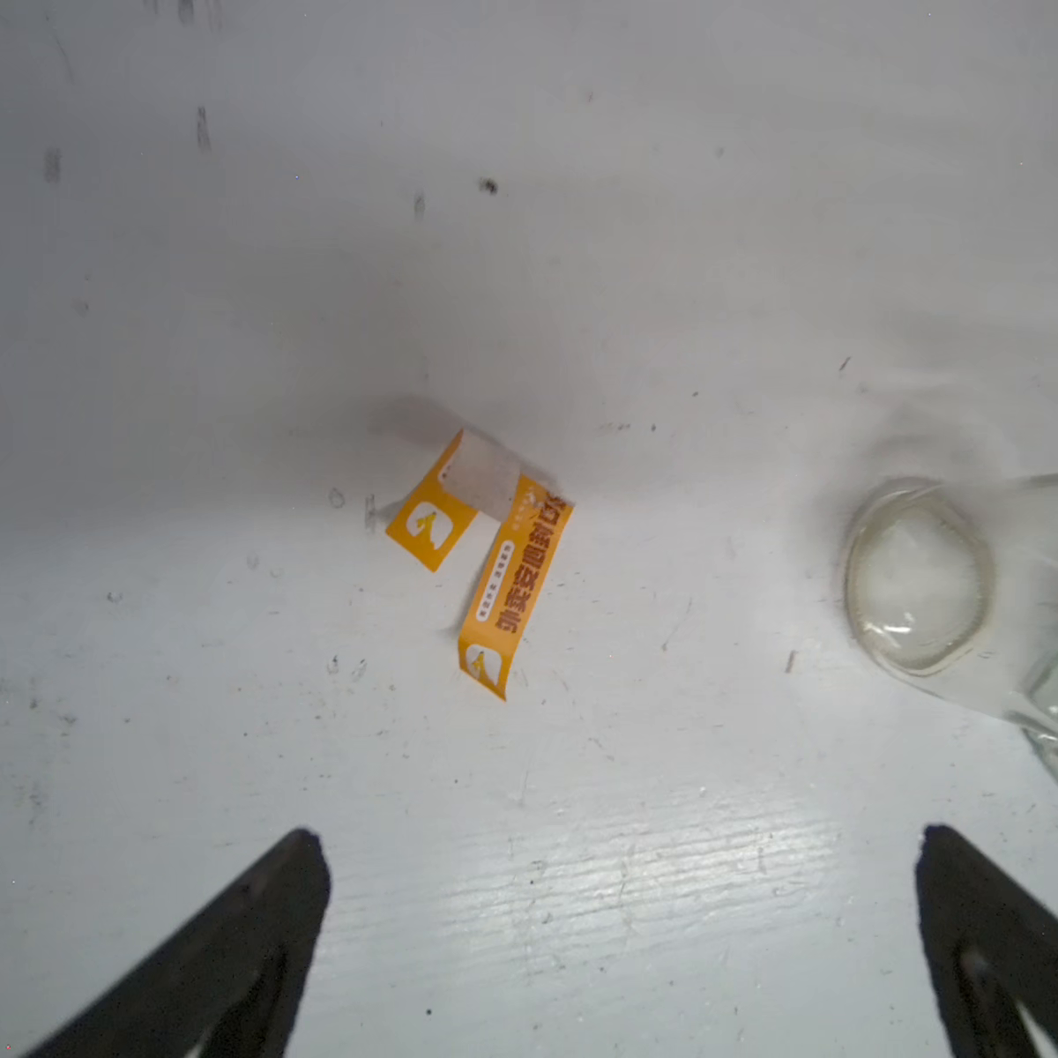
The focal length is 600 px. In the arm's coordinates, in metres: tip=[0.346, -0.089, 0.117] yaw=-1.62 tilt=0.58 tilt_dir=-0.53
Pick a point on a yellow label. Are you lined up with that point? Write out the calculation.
Yellow label: pixel (523, 567)
Spot straight below the gripper: (523, 691)
Error right in the picture ~ 0.000 m
Error up in the picture ~ 0.039 m
Picture right, in the arm's axes = (cos(yaw), sin(yaw)) = (cos(-1.62), sin(-1.62)) = (-0.049, -0.999)
Picture up, in the arm's axes = (-sin(yaw), cos(yaw)) = (0.999, -0.049)
Move = error right * picture right + error up * picture up = 0.000 * (-0.049, -0.999) + 0.039 * (0.999, -0.049) = (0.039, -0.002) m
New position = tip + move = (0.346, -0.089) + (0.039, -0.002) = (0.385, -0.091) m
Distance to move = sqrt(0.039**2 + (-0.002)**2) = 0.039 m
Lined up (within 0.02 m)? 0.039 >= 0.02, so no
